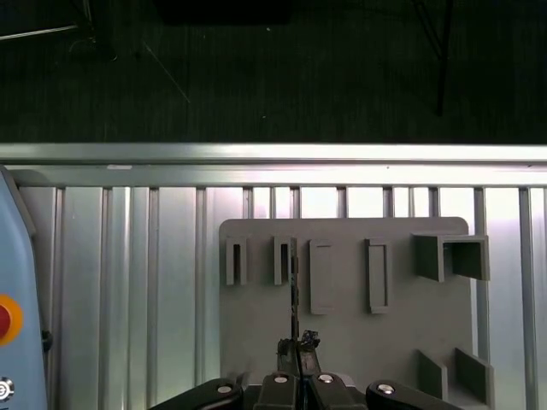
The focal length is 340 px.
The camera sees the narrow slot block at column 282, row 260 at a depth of 265 millimetres.
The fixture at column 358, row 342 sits 275 millimetres from the camera.
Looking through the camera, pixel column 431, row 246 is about 252 millimetres away.
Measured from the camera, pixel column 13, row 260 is 244 millimetres away.
